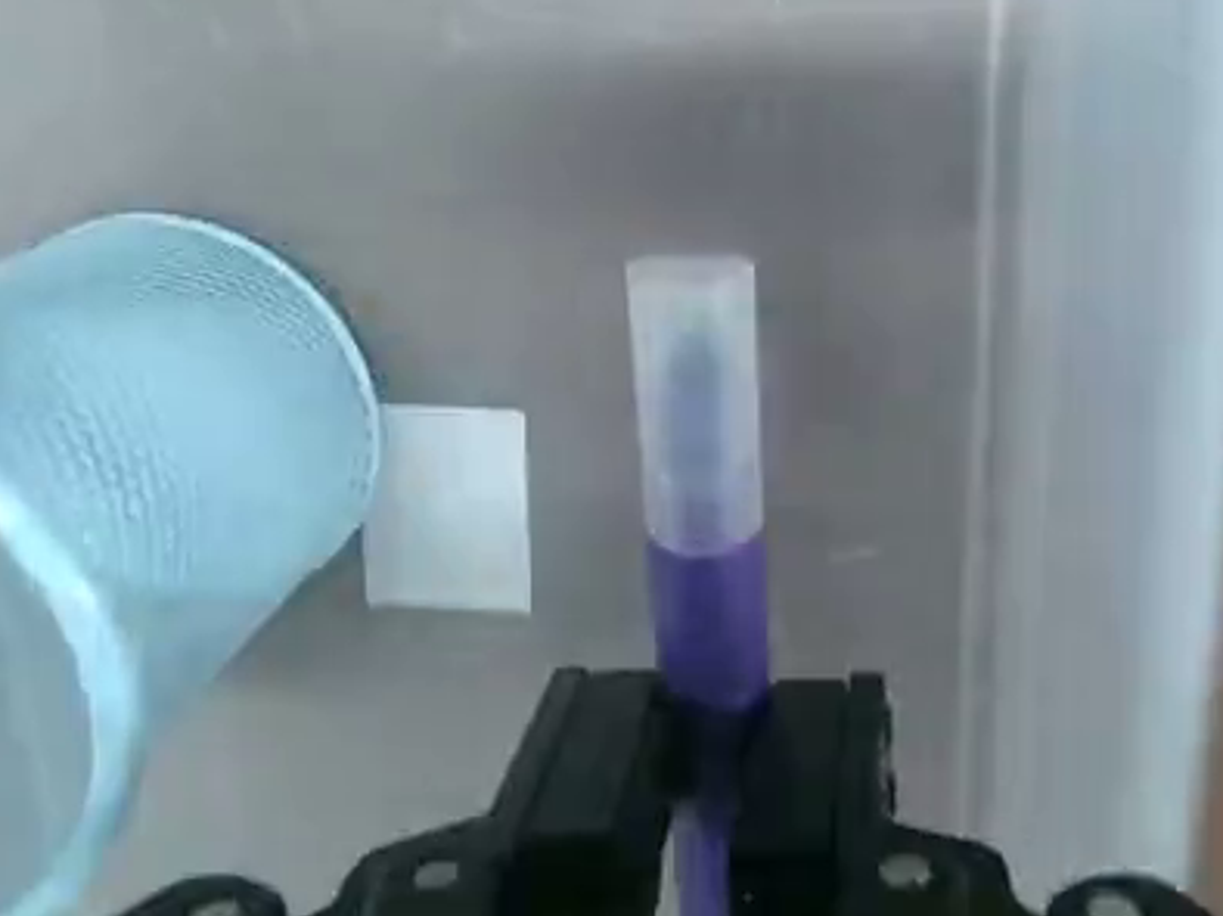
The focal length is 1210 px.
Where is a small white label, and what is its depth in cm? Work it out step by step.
Position in the image: (451, 507)
Opposite edges: (374, 507), (526, 507)
Size in the image = 526 - 374 = 152 px
True size ≈ 3.1 cm
Distance from the camera = focal length * true size / size in the image = 1210 * 3.1 / 152 = 24.7 cm
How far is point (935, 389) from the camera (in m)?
0.236
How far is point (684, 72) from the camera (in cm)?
21.9
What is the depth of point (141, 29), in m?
0.219
